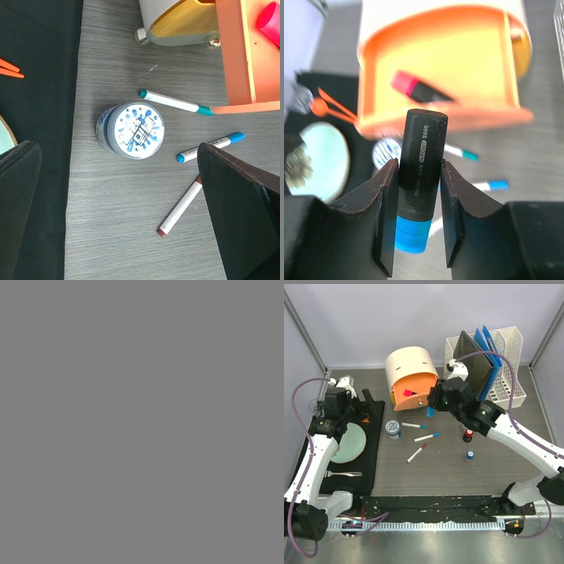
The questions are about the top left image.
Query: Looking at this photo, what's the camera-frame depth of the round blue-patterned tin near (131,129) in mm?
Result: 302 mm
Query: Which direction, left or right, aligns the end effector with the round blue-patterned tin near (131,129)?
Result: right
